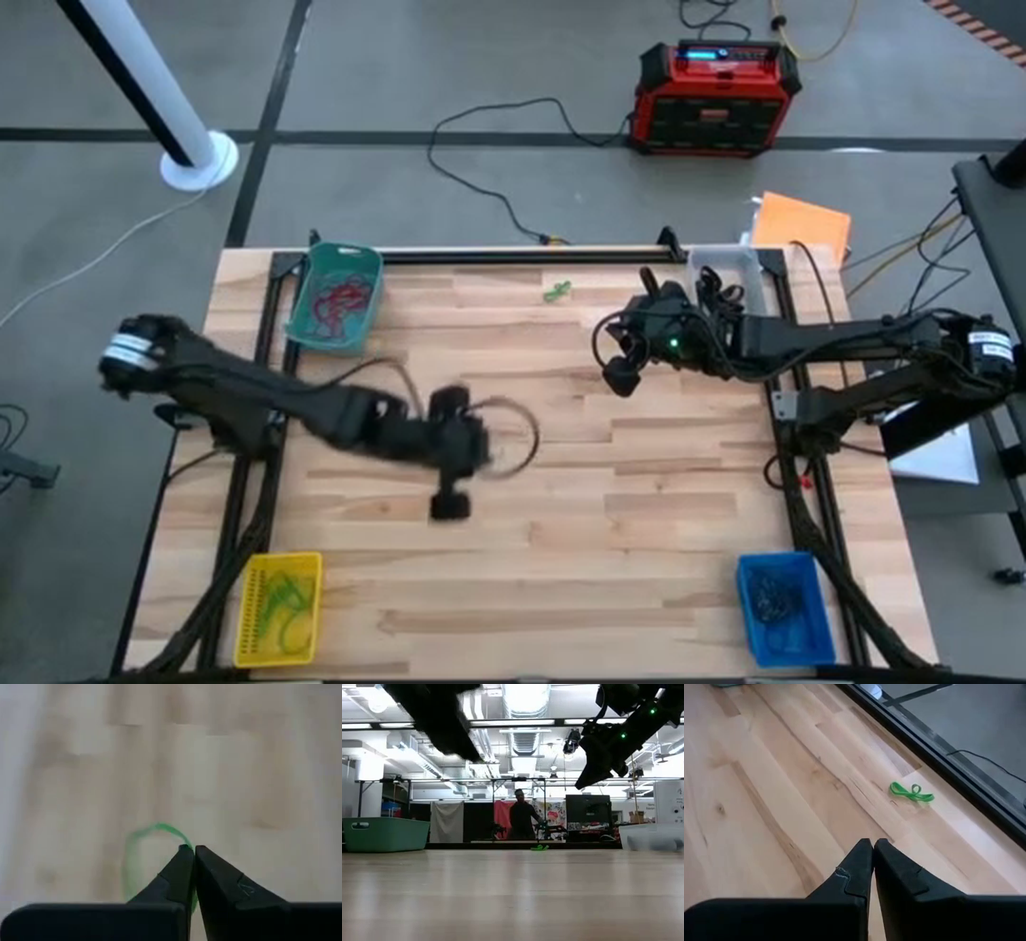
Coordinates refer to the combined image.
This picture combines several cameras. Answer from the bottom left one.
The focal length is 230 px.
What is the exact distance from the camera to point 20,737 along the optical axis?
1.024ft

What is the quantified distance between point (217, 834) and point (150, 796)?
3.39 inches

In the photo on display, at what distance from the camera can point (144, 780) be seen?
27.3cm

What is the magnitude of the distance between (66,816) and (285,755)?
0.867 feet

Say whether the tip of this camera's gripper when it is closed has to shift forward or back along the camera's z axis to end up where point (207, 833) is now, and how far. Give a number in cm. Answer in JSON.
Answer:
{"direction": "forward", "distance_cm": 13.5}

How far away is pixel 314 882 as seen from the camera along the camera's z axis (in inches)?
8.57

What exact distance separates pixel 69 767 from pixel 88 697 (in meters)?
0.117

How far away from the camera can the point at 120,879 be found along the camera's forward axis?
0.768 feet

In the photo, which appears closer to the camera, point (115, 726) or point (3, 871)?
point (3, 871)

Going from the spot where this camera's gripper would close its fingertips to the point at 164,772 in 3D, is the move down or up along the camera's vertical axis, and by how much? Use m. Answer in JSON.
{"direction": "up", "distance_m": 0.068}

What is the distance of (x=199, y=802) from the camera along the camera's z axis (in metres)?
0.258

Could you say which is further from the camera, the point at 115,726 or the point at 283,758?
the point at 115,726

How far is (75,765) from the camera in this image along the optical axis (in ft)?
0.948

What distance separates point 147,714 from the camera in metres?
0.310

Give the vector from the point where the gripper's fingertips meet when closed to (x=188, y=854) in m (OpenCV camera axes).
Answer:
(-0.004, -0.003, -0.014)

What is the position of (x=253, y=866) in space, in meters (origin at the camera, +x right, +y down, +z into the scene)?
(0.083, 0.054, 0.228)

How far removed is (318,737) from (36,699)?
15.22 inches

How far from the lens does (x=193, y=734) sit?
0.292 meters

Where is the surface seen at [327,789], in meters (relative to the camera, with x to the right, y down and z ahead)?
(0.172, -0.025, 0.250)

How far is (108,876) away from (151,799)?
9.4 centimetres

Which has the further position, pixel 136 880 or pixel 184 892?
pixel 136 880

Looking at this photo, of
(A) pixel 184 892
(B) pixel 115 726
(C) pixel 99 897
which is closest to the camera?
(A) pixel 184 892

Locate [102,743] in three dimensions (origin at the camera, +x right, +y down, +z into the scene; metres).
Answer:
(-0.087, -0.088, 0.298)

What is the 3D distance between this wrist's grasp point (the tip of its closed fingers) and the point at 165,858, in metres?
0.133

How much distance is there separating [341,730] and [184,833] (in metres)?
0.230

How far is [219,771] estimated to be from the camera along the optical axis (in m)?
0.270

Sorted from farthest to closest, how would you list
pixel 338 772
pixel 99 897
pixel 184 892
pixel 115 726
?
pixel 115 726
pixel 338 772
pixel 99 897
pixel 184 892
